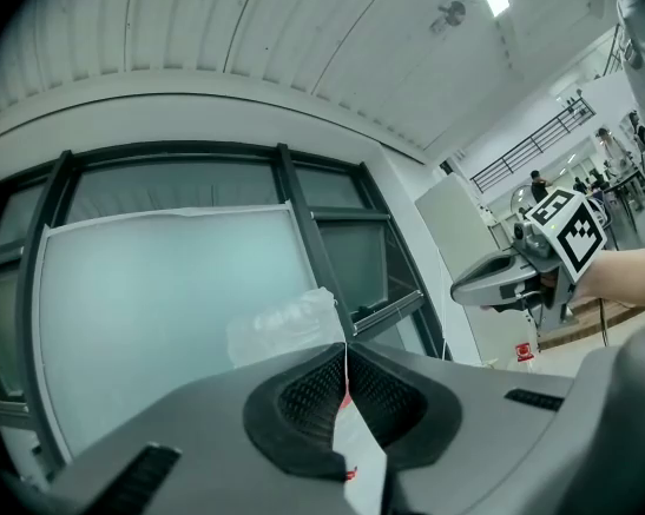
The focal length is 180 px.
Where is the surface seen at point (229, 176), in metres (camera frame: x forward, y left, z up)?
(1.158, 0.676, 0.581)

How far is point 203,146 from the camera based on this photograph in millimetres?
1031

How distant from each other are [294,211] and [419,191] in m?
1.26

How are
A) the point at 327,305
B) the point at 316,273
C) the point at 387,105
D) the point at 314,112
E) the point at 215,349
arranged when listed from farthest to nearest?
the point at 387,105
the point at 314,112
the point at 316,273
the point at 215,349
the point at 327,305

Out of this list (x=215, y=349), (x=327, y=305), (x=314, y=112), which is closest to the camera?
(x=327, y=305)

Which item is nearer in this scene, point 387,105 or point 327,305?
point 327,305

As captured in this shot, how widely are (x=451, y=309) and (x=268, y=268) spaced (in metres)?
1.39

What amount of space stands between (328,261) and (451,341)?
4.100 feet

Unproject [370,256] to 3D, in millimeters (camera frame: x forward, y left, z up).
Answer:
(1533, -426, 11)

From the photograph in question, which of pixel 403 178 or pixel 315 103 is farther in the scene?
pixel 403 178

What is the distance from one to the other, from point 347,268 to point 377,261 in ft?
1.25

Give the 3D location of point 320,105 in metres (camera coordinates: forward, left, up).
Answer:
(1.226, 0.044, 1.268)

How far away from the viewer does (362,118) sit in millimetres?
1482

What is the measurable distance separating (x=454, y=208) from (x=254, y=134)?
1.59 m

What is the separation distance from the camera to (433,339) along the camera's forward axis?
4.361 ft

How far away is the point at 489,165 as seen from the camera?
13.146 ft

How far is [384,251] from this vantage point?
1.61 meters

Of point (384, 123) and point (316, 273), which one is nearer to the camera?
point (316, 273)

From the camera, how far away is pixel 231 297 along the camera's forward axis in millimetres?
826

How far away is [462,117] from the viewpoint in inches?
58.97

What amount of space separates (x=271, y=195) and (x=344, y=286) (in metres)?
0.88

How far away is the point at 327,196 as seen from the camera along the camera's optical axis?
5.095 ft

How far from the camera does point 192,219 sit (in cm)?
86.4
